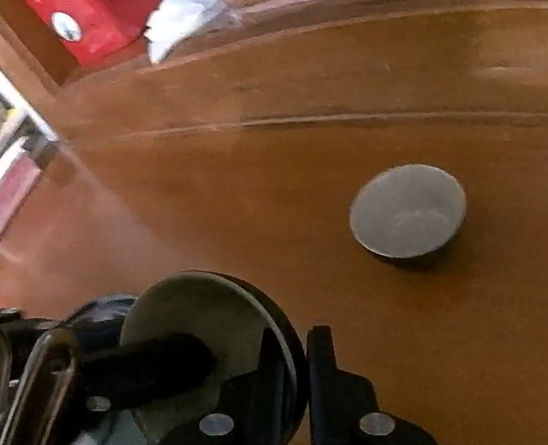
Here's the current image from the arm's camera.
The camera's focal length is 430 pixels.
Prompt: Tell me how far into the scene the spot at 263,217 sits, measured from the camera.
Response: Its depth is about 30.7 cm.

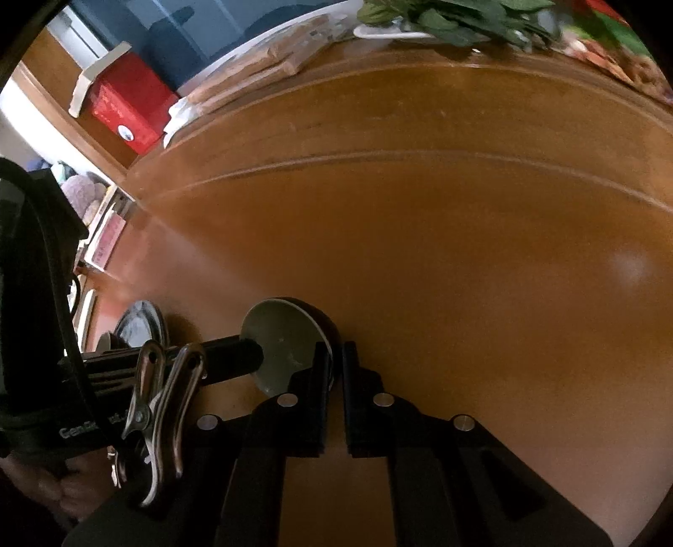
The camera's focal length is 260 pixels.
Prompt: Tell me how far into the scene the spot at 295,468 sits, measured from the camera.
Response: Its depth is about 12.8 cm.

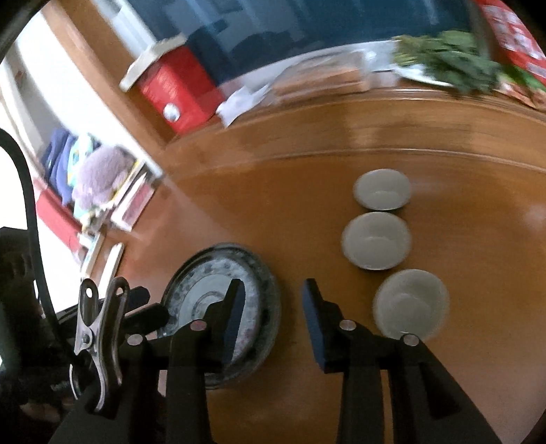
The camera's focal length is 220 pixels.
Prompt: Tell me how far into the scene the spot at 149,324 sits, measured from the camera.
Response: Its depth is about 12.2 cm.

